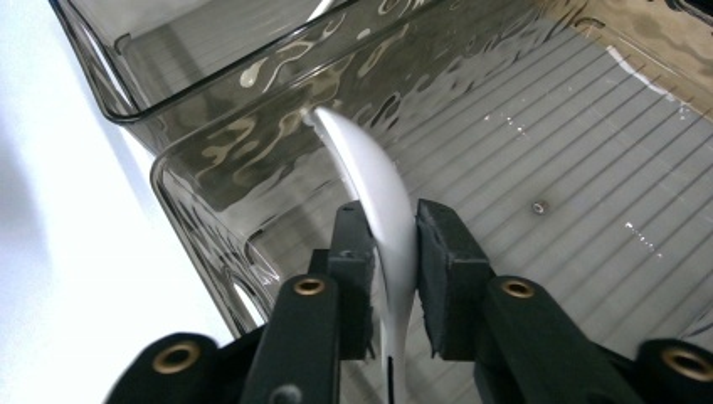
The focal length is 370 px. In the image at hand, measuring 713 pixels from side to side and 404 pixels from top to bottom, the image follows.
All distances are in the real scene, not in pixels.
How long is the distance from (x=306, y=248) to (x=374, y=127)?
68mm

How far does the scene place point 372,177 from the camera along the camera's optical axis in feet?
0.32

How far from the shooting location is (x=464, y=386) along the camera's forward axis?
0.482 ft

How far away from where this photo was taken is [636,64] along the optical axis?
0.695 ft

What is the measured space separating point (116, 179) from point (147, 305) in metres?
0.08

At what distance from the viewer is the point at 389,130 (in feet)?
0.64

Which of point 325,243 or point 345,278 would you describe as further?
point 325,243

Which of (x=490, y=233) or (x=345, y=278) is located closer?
(x=345, y=278)

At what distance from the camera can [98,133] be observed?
21.6 cm

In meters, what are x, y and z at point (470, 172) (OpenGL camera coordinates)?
(0.059, 0.015, -0.188)

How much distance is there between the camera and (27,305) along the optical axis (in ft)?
0.57

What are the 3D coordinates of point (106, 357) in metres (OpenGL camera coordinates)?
(-0.111, -0.069, -0.162)

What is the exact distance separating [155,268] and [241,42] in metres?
0.15

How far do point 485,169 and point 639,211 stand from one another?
74 mm

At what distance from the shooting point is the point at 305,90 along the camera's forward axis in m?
0.13

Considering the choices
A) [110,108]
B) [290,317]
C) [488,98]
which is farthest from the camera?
[488,98]

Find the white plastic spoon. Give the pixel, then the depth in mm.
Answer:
(382,197), 93 mm

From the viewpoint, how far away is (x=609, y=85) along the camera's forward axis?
0.21 meters
